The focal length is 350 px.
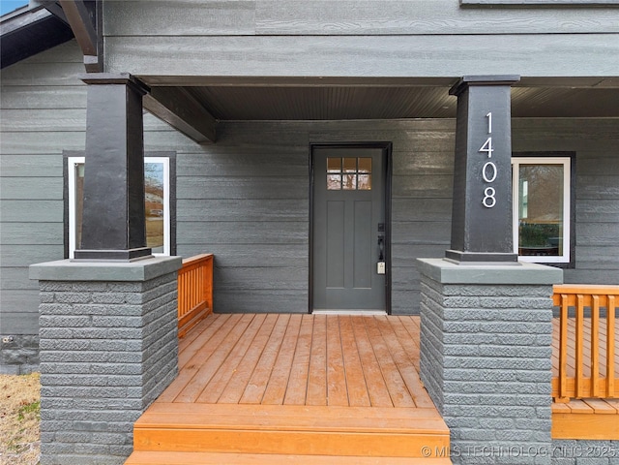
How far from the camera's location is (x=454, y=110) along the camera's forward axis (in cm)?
360

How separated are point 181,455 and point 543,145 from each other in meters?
4.41

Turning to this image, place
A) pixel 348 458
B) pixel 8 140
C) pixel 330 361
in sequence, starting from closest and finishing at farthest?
pixel 348 458
pixel 330 361
pixel 8 140

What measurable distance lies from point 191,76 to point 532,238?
3842mm

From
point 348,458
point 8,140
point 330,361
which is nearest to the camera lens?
point 348,458

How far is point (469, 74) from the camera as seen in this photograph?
209 cm

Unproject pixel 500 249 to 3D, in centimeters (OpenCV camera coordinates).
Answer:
(111, 10, 202)

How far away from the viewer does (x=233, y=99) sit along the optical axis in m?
3.27

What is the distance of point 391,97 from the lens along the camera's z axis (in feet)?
10.5

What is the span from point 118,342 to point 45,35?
10.9 feet

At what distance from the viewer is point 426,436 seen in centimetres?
185

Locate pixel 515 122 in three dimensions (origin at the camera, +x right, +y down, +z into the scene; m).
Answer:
(2.29, -1.22, 3.86)

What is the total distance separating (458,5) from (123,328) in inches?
108

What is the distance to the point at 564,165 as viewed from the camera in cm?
387

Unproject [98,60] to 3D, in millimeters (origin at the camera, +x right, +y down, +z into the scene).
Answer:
(-1261, -1024, 2074)

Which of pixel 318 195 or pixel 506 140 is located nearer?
pixel 506 140

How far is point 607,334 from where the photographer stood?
80.0 inches

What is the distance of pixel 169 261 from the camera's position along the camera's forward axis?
2.28 meters

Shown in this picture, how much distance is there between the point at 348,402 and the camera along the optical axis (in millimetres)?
2090

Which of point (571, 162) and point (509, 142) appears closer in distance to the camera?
point (509, 142)

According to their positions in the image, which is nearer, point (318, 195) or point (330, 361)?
point (330, 361)

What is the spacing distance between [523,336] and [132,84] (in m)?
2.73

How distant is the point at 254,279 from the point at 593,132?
4.10 m
